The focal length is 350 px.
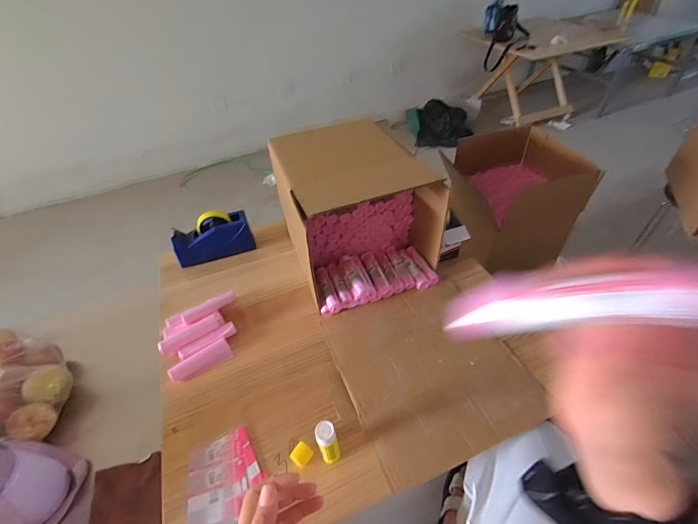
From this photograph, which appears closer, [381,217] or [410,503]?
[381,217]

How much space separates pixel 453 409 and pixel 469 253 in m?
0.544

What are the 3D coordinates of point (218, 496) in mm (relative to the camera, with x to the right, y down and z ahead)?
(-208, 372, 551)

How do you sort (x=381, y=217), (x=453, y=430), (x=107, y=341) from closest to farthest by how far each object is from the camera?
(x=453, y=430)
(x=381, y=217)
(x=107, y=341)

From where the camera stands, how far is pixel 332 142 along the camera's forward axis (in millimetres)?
826

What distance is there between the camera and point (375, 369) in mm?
686

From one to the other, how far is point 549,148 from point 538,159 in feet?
0.209

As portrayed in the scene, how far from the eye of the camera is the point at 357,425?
24.27 inches

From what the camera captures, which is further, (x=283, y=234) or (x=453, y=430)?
(x=283, y=234)

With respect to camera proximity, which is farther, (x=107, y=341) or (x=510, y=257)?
(x=107, y=341)

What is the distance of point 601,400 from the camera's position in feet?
0.695

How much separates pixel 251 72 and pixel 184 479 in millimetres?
2625

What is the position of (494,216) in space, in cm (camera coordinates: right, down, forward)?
(39.4, -12.3, 94.3)

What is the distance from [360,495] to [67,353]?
1.481 meters

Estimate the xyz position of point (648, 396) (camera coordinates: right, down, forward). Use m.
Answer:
(0.164, 0.074, 0.191)

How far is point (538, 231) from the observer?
111.1 centimetres

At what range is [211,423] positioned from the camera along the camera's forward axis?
25.16 inches

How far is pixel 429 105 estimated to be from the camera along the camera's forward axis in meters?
2.483

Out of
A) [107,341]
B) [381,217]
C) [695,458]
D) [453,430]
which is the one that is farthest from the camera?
[107,341]

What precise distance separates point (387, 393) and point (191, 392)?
1.250ft

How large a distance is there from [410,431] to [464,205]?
0.654 meters

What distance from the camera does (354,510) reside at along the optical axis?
1.712ft

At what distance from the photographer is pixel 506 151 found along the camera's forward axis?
46.22 inches
